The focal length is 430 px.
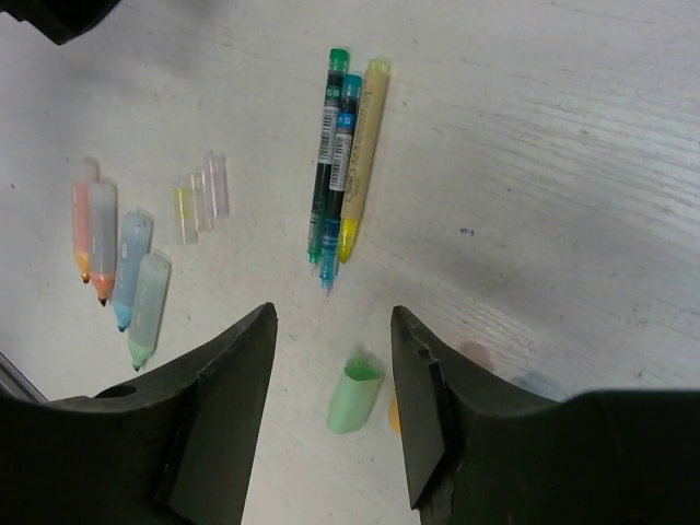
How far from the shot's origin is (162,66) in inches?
11.65

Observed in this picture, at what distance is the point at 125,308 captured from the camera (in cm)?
34.0

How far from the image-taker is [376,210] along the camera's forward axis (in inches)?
9.13

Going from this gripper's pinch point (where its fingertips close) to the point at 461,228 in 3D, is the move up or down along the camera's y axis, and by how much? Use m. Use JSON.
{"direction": "up", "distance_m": 0.037}

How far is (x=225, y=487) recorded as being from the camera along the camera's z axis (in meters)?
0.093

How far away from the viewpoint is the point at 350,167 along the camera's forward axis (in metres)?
0.225

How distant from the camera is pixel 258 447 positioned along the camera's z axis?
12.05 inches

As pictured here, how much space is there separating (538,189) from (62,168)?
0.390 meters

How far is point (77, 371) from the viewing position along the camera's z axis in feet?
1.372

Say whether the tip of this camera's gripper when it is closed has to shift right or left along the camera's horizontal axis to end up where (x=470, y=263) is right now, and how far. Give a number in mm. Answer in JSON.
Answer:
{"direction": "right", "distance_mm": 66}

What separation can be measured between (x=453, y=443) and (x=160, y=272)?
0.984 feet

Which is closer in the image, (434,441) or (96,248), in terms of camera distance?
(434,441)

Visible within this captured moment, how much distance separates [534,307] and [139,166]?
292 millimetres

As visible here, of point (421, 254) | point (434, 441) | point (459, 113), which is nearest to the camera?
point (434, 441)

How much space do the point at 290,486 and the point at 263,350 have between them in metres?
0.209

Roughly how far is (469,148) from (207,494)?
0.179 metres

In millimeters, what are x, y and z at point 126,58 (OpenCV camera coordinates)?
(-165, -155, 313)

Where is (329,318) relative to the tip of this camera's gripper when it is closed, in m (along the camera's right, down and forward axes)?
(-0.006, 0.013, 0.109)

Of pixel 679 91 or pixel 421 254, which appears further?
pixel 421 254

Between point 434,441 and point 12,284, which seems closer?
point 434,441

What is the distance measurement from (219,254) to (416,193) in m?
0.149

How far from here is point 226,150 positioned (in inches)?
10.93

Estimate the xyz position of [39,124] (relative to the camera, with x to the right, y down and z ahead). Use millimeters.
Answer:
(-281, -131, 384)

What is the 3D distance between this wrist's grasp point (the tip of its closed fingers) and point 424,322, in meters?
0.092

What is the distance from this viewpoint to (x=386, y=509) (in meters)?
0.259

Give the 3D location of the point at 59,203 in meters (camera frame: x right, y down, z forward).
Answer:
(-0.266, -0.059, 0.388)

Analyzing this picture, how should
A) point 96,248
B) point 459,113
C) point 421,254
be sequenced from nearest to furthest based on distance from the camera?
point 459,113 → point 421,254 → point 96,248
